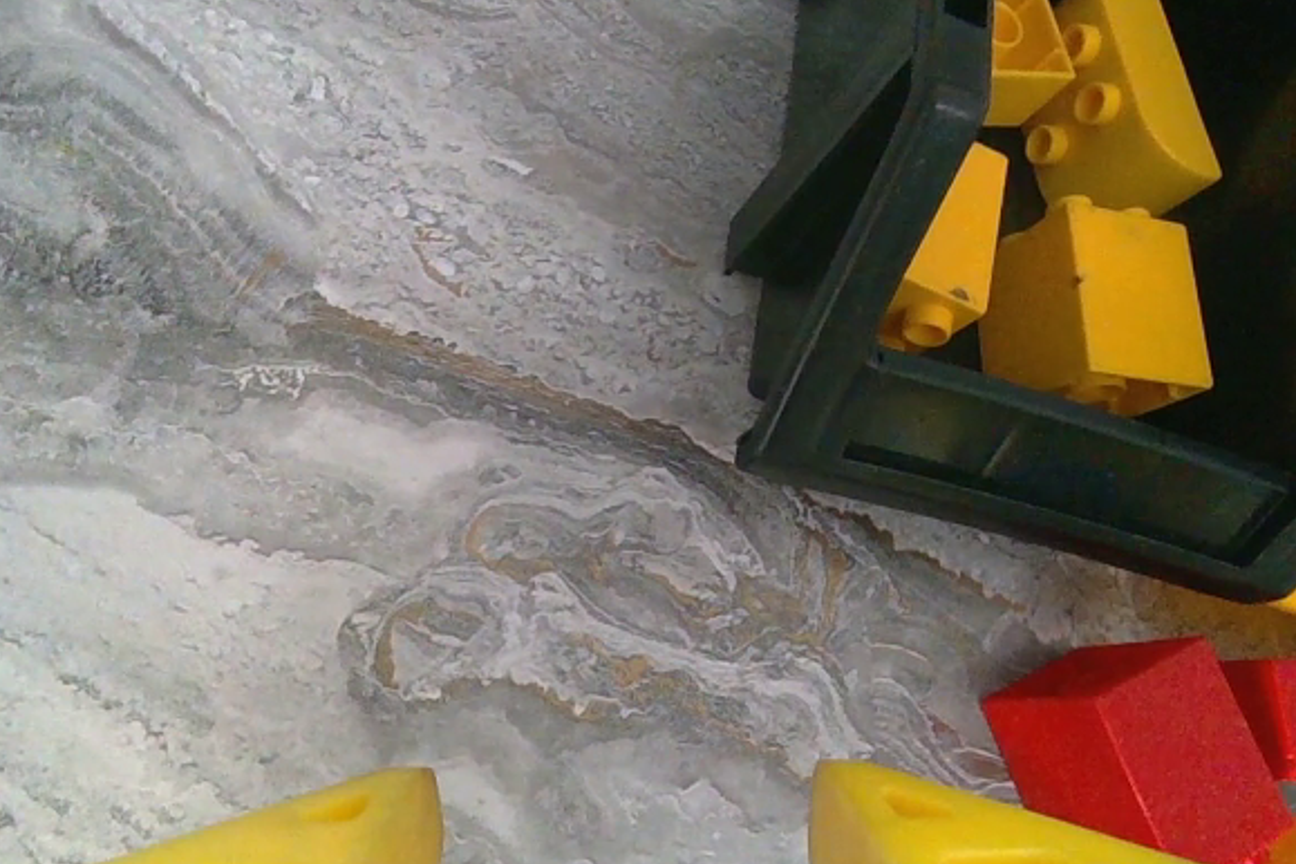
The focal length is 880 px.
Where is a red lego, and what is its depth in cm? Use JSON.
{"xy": [1272, 688], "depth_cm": 17.2}
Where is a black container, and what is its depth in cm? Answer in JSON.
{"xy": [1191, 493], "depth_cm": 16.5}
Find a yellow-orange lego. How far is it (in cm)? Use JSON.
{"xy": [1122, 139], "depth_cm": 20.2}
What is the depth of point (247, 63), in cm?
17.5
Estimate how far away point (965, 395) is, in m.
0.150
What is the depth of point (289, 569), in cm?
15.4
